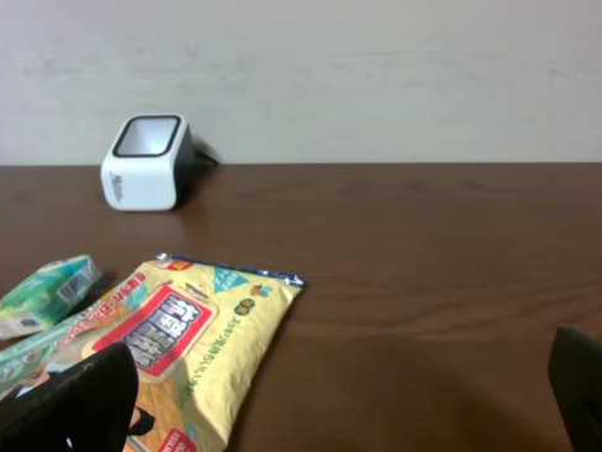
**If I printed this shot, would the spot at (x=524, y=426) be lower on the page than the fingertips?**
Yes.

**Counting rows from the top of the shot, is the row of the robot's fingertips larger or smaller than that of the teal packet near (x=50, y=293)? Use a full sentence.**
The row number is larger for the robot's fingertips.

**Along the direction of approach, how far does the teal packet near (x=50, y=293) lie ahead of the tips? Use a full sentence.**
Measured along the approach axis, the fingertips are short of the teal packet near (x=50, y=293) by 19.0 centimetres.

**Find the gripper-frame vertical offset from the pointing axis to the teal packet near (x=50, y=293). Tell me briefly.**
Shift 10.8 centimetres down.

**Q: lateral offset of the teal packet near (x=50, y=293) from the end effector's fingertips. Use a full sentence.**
The TCP must translate sideways to align with the teal packet near (x=50, y=293), by 22.1 centimetres to the left.

